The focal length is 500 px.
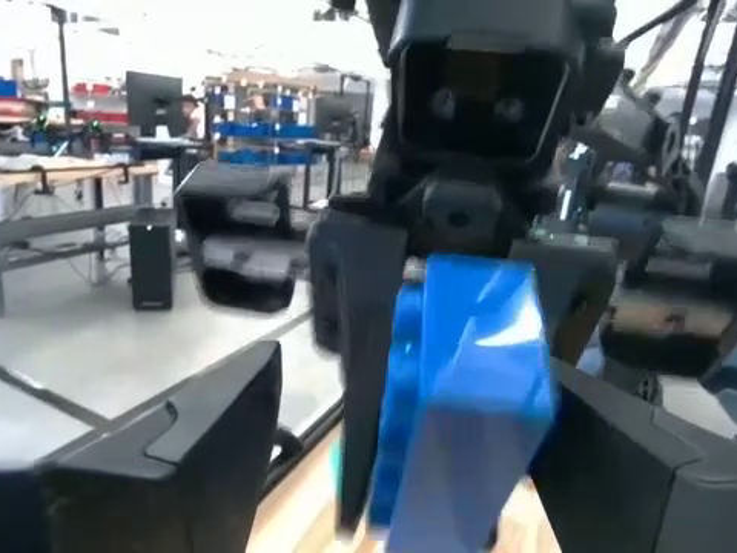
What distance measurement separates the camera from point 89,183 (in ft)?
12.786

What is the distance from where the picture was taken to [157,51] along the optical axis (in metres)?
4.689

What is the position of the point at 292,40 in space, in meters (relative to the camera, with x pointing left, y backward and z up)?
(0.751, -4.881, 2.320)

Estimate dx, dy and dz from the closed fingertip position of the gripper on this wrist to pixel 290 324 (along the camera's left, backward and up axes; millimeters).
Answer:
(543, -3304, -313)

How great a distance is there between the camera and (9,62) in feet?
14.522

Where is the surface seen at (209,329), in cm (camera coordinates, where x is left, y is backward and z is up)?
(102.6, -318.0, -34.2)

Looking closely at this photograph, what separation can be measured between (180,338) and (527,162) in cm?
313.9

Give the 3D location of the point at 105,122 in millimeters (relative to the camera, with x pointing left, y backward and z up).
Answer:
(2274, -4222, 1332)

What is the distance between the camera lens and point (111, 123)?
4.214 m

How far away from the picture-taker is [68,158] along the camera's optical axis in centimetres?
367.0

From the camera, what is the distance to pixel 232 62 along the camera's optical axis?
191.12 inches

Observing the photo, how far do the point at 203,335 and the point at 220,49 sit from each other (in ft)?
10.181

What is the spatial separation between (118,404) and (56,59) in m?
3.839

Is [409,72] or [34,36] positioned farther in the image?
[34,36]

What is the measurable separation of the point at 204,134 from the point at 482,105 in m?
5.025

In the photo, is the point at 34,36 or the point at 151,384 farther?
the point at 34,36

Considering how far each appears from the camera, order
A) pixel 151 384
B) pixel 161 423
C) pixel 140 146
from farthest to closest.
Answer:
pixel 140 146, pixel 151 384, pixel 161 423

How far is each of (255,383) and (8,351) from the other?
3.278m

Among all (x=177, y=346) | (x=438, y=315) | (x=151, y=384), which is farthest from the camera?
(x=177, y=346)

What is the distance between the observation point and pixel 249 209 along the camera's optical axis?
0.167m

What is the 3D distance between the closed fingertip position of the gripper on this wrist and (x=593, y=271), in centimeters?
6.1

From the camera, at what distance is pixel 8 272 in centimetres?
370.6

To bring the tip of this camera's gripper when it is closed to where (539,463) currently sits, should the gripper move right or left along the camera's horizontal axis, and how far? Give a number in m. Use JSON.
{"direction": "right", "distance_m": 0.023}

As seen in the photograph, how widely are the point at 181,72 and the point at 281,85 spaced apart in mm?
964

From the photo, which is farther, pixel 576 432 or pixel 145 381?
pixel 145 381

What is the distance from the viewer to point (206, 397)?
0.075 m

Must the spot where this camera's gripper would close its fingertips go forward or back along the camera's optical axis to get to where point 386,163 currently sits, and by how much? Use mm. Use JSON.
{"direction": "forward", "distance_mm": 48}
